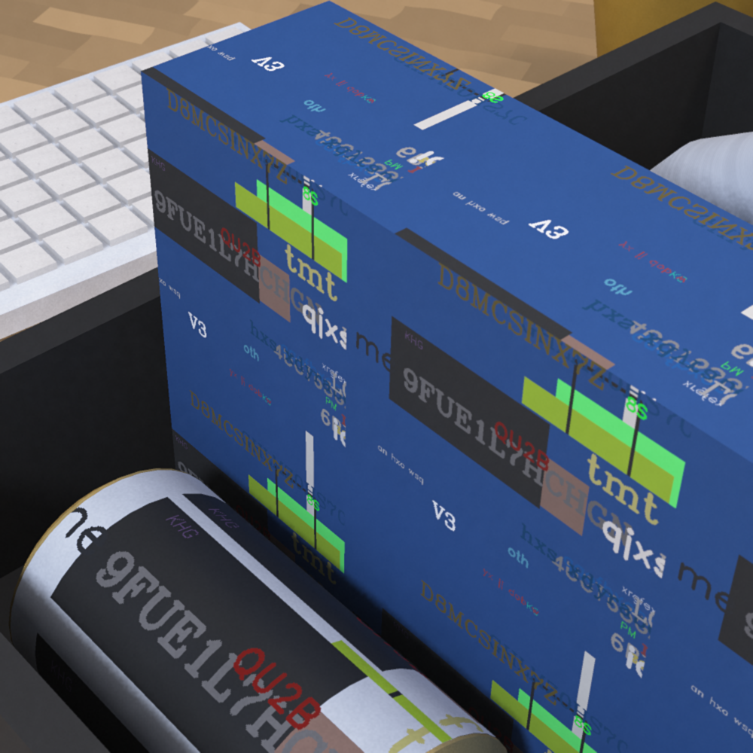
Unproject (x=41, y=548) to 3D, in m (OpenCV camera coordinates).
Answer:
(-0.083, 0.043, 0.379)

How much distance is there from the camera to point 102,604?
364 millimetres

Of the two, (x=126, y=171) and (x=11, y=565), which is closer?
(x=11, y=565)

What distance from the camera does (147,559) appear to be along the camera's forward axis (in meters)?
0.367

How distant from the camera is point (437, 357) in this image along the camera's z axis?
1.052ft

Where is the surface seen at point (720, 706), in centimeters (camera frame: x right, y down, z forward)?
(6.7, 6.5, 29.7)

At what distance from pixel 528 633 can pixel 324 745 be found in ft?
0.169

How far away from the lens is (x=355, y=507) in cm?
37.5

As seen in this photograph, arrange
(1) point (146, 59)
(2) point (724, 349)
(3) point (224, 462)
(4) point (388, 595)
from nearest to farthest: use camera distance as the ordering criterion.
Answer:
1. (2) point (724, 349)
2. (4) point (388, 595)
3. (3) point (224, 462)
4. (1) point (146, 59)

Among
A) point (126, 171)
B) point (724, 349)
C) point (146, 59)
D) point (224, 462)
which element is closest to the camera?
point (724, 349)

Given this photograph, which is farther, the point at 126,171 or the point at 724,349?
the point at 126,171

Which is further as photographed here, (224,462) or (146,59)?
(146,59)

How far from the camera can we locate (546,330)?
0.950 feet

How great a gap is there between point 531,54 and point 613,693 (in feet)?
1.435

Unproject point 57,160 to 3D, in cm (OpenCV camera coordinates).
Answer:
(-12.6, -8.5, 59.9)

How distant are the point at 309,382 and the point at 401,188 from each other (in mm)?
61

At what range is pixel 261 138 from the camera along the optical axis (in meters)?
0.342

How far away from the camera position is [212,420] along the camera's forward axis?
0.415m

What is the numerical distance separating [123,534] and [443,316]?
0.110m

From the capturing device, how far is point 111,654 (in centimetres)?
35.8

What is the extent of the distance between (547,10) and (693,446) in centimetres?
50.3

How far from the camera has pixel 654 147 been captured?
580 mm

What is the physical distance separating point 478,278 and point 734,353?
5.2cm
